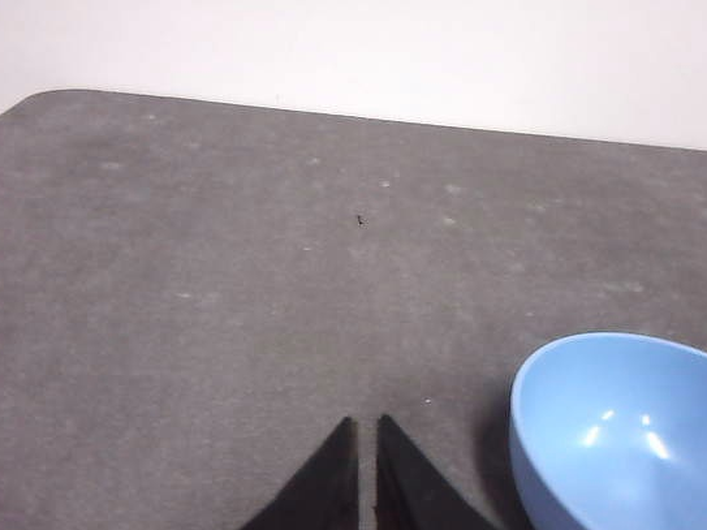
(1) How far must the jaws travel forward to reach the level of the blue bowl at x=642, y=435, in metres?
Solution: ~0.145 m.
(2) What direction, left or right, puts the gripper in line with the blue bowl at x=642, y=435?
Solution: Right.
